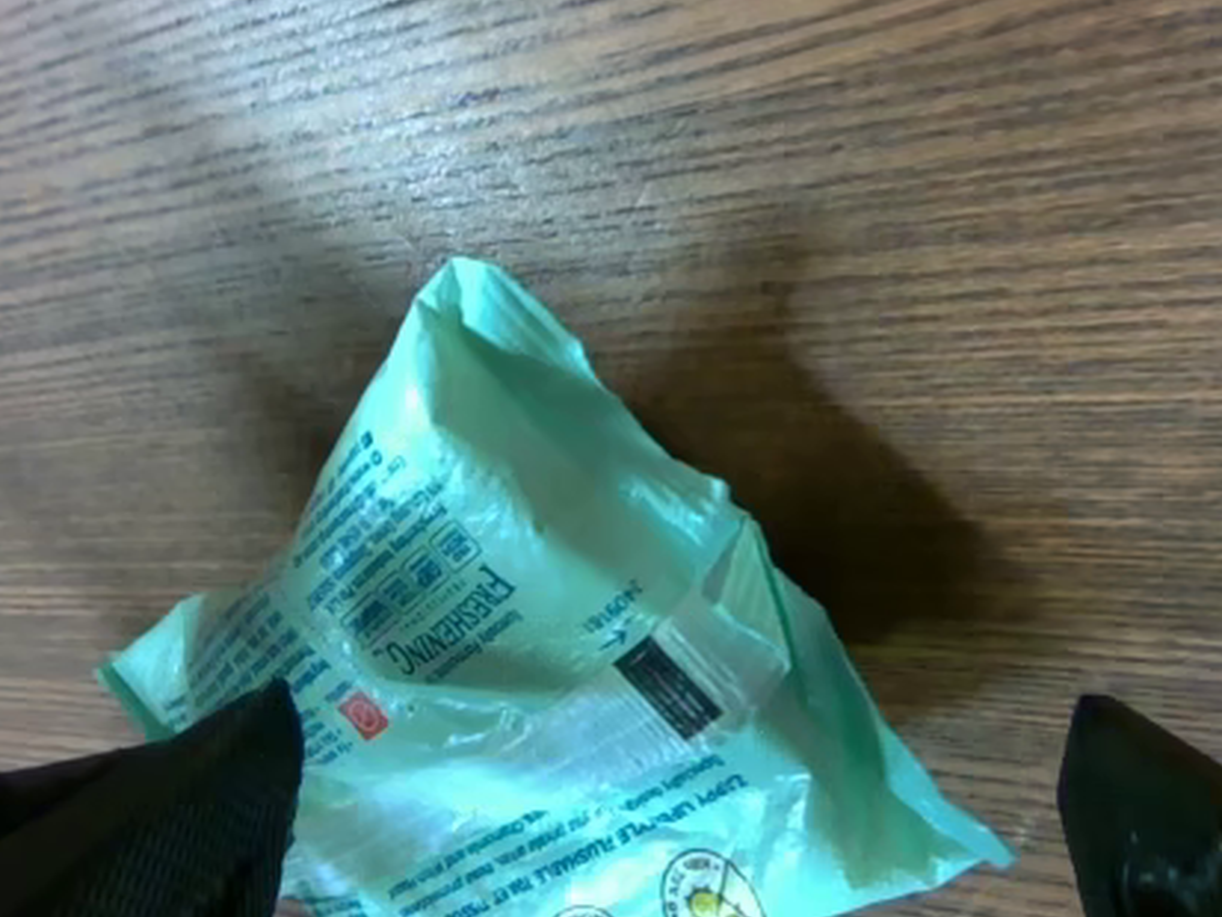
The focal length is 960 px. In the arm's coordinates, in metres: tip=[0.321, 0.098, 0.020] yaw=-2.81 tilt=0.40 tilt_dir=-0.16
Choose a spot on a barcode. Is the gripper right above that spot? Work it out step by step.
Barcode: at (646, 667)
Going straight down, the gripper lands at: (679, 738)
Offset right in the image ≈ -0.003 m
Offset up in the image ≈ 0.007 m
Image right, in the arm's axes = (cos(yaw), sin(yaw)) = (cos(-2.81), sin(-2.81)) = (-0.946, -0.326)
Image up, in the arm's axes = (-sin(yaw), cos(yaw)) = (0.326, -0.946)
Move = offset right · image right + offset up · image up = -0.003 · (-0.946, -0.326) + 0.007 · (0.326, -0.946) = (0.005, -0.006) m
Target = tip + move = (0.321, 0.098) + (0.005, -0.006) = (0.326, 0.092) m
Length of the move = √(0.005² + (-0.006)²) = 0.008 m
Lined up (within 0.02 m)? 0.008 < 0.02, so yes
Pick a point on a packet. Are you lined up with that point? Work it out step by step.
Packet: at (608, 755)
Going straight down, the gripper lands at: (679, 738)
Offset right in the image ≈ -0.008 m
Offset up in the image ≈ -0.005 m
Image right, in the arm's axes = (cos(yaw), sin(yaw)) = (cos(-2.81), sin(-2.81)) = (-0.946, -0.326)
Image up, in the arm's axes = (-sin(yaw), cos(yaw)) = (0.326, -0.946)
Move = offset right · image right + offset up · image up = -0.008 · (-0.946, -0.326) + (-0.005) · (0.326, -0.946) = (0.006, 0.007) m
Target = tip + move = (0.321, 0.098) + (0.006, 0.007) = (0.327, 0.105) m
Length of the move = √(0.006² + 0.007²) = 0.009 m
Lined up (within 0.02 m)? 0.009 < 0.02, so yes
